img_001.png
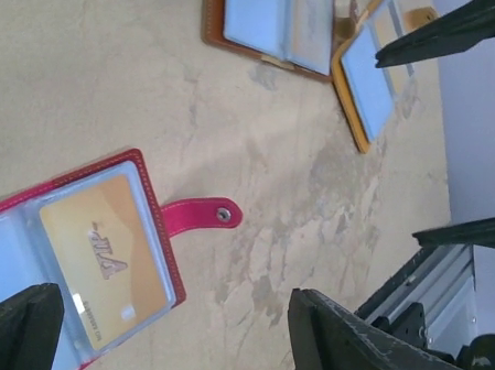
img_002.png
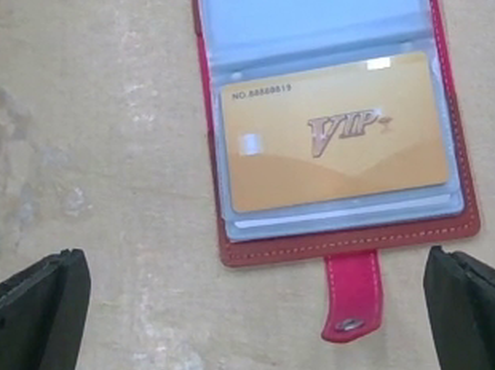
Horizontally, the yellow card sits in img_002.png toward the right.
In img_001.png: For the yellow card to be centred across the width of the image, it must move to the right.
